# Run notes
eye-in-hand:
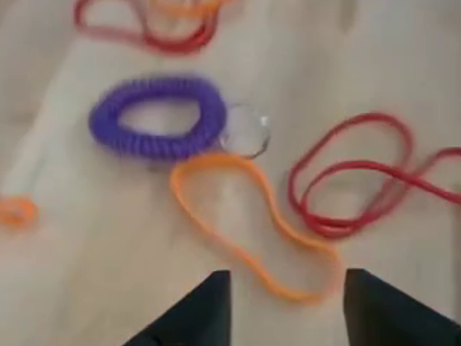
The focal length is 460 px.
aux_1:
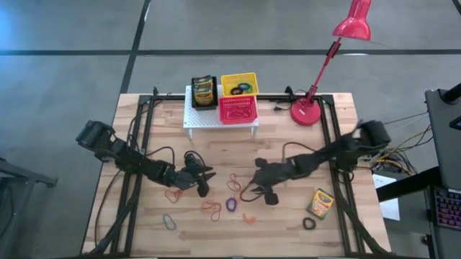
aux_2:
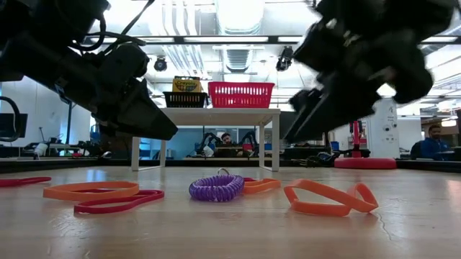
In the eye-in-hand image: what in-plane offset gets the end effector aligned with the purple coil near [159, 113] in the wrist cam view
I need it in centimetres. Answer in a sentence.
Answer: Aiming the tool tip at the purple coil near [159, 113] without moving forward requires 5.1 cm left and 2.8 cm up.
